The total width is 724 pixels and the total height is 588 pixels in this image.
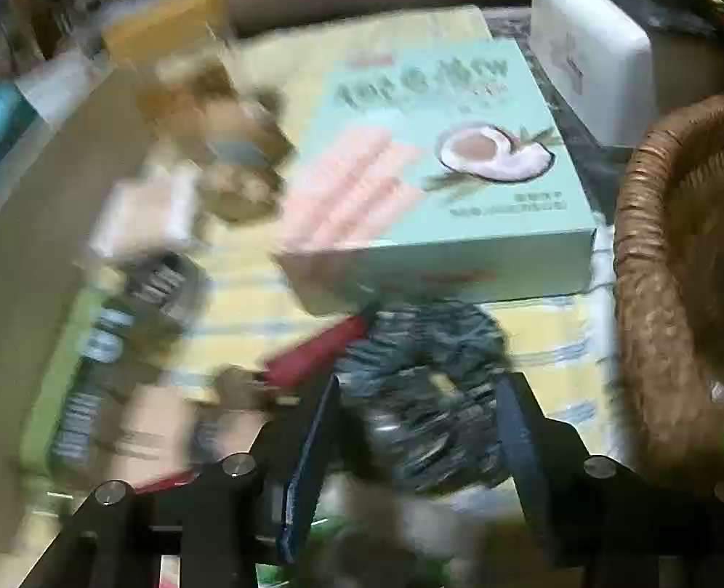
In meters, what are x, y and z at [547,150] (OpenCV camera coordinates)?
(0.088, -0.069, 0.194)

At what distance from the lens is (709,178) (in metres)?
0.17

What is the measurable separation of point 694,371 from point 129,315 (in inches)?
8.99

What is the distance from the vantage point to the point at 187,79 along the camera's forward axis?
0.929 feet

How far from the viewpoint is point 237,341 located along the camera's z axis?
0.23 metres

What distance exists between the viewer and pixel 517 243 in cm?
17.2

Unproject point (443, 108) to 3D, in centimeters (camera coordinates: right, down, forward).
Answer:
(4.4, -10.3, 23.2)

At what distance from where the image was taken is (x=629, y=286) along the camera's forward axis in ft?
0.37

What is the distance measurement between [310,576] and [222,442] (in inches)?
2.33

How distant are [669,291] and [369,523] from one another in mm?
121

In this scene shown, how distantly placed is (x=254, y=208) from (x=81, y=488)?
0.19 metres

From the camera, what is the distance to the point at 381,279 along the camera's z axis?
0.639 feet

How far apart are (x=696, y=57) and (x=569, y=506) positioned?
9.04 inches

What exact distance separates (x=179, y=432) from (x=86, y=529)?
126 mm

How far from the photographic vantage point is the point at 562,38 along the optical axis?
24.1cm

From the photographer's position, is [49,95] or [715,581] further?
[49,95]

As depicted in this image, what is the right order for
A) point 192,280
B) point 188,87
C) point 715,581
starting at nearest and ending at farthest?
point 715,581 < point 192,280 < point 188,87

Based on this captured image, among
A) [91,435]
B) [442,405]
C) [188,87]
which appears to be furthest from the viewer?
[188,87]

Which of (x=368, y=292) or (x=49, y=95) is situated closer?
(x=368, y=292)

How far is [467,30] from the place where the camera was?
39.7cm

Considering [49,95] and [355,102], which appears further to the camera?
[49,95]

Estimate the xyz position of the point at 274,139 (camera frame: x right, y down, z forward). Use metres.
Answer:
(-0.061, -0.102, 0.285)

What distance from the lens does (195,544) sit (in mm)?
64
